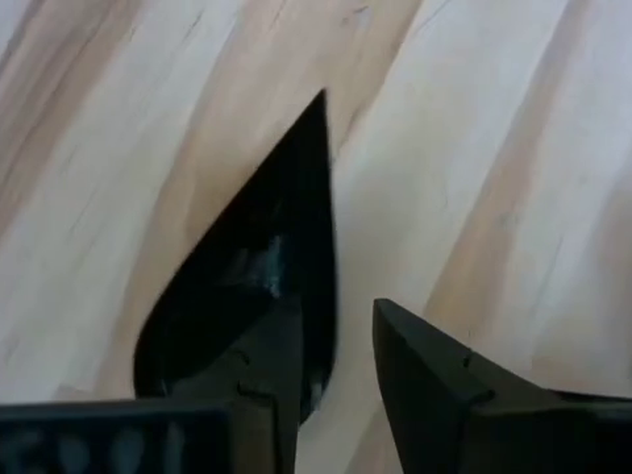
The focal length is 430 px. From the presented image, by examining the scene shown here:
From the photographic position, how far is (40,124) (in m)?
0.104

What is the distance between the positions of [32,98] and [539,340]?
178 millimetres

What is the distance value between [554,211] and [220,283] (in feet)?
0.390

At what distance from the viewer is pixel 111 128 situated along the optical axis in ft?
0.357

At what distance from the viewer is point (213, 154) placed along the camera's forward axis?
0.117m

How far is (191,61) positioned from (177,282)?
2.33 inches

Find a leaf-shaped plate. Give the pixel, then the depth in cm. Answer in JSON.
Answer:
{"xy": [254, 269], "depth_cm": 11.4}

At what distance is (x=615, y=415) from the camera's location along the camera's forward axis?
1.47 inches

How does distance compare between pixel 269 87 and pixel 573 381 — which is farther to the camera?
pixel 573 381

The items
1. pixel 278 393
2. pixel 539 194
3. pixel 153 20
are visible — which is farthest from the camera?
pixel 539 194

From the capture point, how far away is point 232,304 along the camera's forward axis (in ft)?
0.371

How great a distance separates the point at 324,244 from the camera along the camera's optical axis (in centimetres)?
11.9

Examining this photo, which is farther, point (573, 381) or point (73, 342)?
point (573, 381)

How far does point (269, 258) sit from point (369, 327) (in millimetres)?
44

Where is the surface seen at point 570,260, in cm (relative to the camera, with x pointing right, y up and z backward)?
(9.3, -0.8, -15.8)

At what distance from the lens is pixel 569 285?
0.521 ft

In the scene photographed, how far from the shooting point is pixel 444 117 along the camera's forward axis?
0.445 ft

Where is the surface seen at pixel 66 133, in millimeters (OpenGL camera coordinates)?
(-63, 26, -106)
